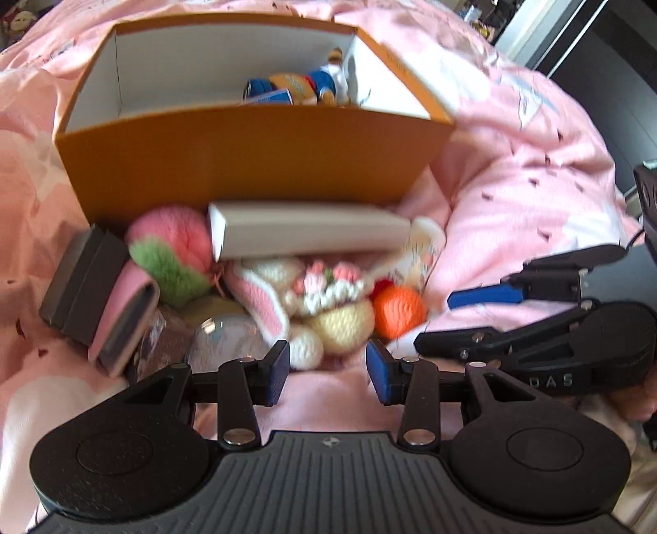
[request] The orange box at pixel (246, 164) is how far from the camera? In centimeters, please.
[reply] 19.5
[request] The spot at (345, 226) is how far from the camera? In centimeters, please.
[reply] 22.4
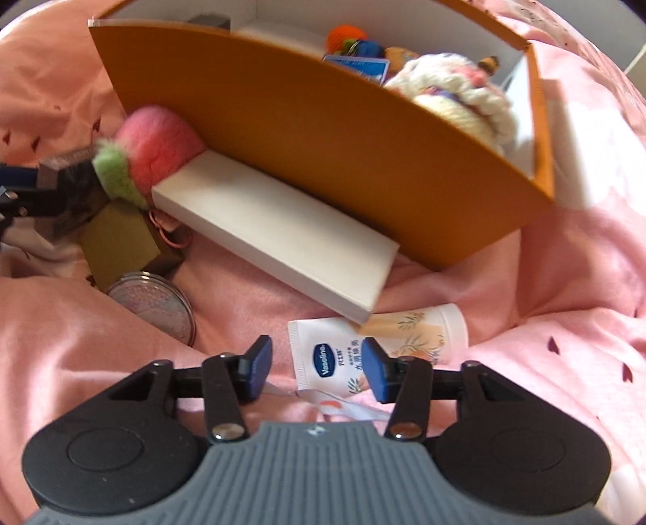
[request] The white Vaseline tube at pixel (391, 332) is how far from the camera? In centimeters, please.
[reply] 17.9
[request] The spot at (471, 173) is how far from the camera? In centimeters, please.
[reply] 11.9
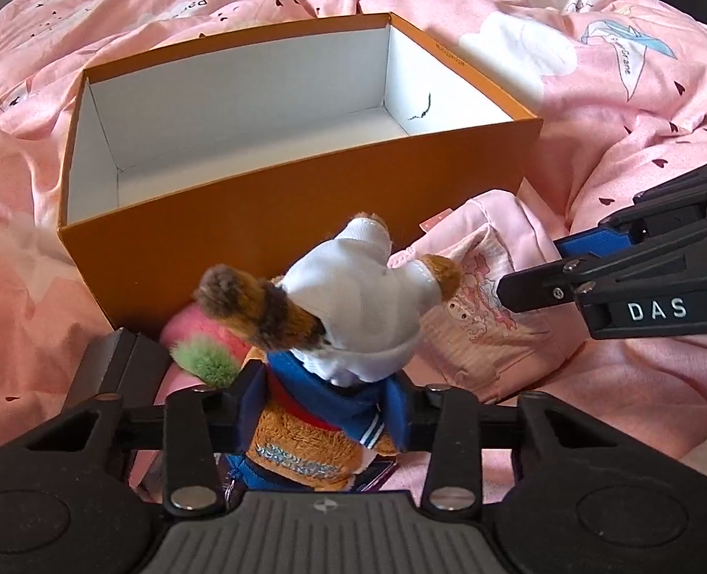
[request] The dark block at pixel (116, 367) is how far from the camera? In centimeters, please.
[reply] 21.3
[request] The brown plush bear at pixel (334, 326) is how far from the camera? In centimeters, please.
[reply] 11.6
